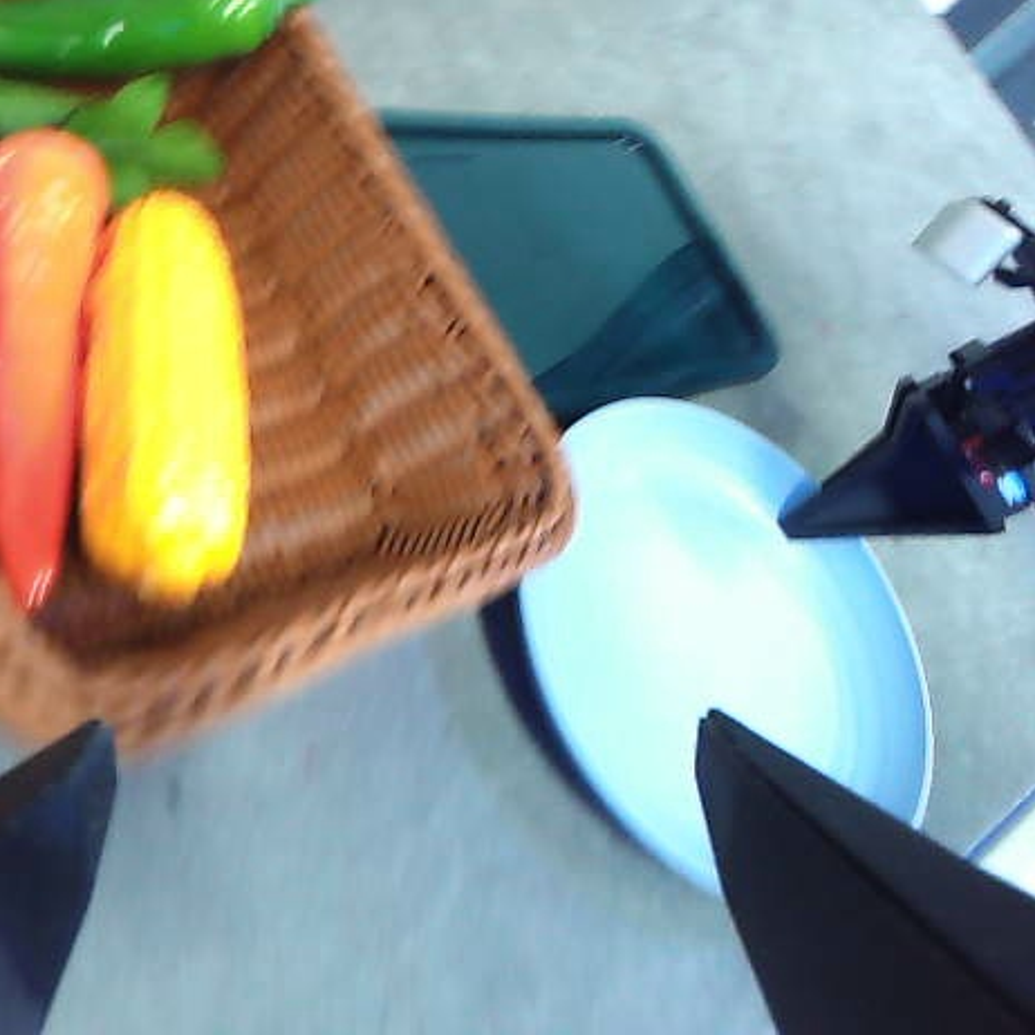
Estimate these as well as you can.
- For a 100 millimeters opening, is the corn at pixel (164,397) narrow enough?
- yep
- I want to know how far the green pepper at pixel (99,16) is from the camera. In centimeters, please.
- 35.1 centimeters
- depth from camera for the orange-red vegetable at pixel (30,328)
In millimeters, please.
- 289 millimeters
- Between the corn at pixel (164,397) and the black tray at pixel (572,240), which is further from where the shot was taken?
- the black tray
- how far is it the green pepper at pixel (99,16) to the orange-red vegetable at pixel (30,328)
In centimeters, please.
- 13.3 centimeters
